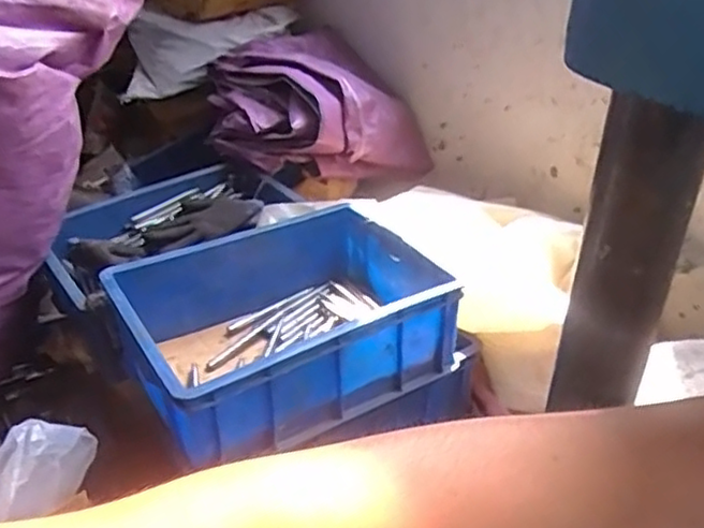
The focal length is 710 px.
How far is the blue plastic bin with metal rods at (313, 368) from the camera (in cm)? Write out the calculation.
Opposite edges: (137, 378), (462, 288)
Actual size ≈ 45.4 cm
Size in pixels = √((462 - 137)² + (378 - 288)²) = 337 px
Distance from the camera = focal length × actual size / size in pixels = 710 × 45.4 / 337 = 95.6 cm
